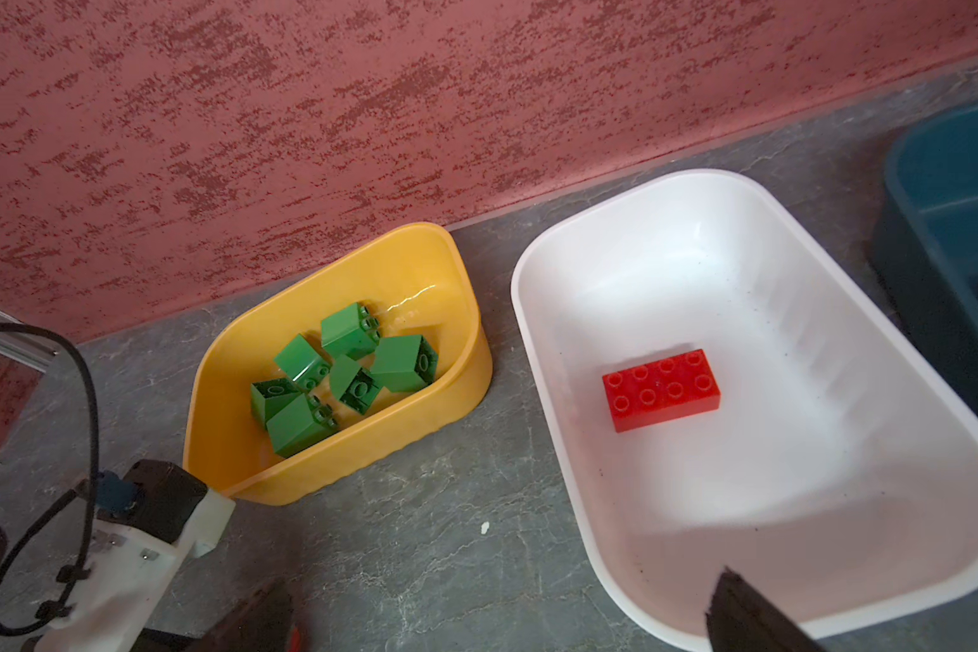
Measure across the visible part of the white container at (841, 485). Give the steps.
Physical size ≈ 24.2 cm
Edge pixels: (693, 170), (836, 633)
Apparent size = sqrt((836 - 693)^2 + (633 - 170)^2) = 485 px
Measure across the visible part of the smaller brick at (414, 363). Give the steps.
Physical size ≈ 5.0 cm
Edge pixels: (374, 363), (436, 363)
Apparent size = 436 - 374 = 62 px
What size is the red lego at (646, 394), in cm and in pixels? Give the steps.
Physical size ≈ 6.2 cm
Edge pixels: (609, 405), (713, 377)
Apparent size = sqrt((713 - 609)^2 + (405 - 377)^2) = 108 px
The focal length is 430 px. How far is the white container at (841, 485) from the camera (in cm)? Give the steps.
Distance = focal length * physical size / apparent size = 430 * 24.2 / 485 = 21.5 cm
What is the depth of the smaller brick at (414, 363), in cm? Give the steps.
Distance = focal length * physical size / apparent size = 430 * 5.0 / 62 = 34.7 cm
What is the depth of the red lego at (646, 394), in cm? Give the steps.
Distance = focal length * physical size / apparent size = 430 * 6.2 / 108 = 24.7 cm
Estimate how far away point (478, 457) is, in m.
0.309
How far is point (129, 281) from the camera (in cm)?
54.3
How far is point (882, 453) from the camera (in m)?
0.214
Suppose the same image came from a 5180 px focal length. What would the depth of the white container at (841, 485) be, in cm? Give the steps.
Distance = focal length * physical size / apparent size = 5180 * 24.2 / 485 = 258.5 cm
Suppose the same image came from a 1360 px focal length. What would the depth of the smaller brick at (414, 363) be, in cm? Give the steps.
Distance = focal length * physical size / apparent size = 1360 * 5.0 / 62 = 109.7 cm
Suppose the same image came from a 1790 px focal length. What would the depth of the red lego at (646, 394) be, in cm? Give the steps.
Distance = focal length * physical size / apparent size = 1790 * 6.2 / 108 = 102.8 cm
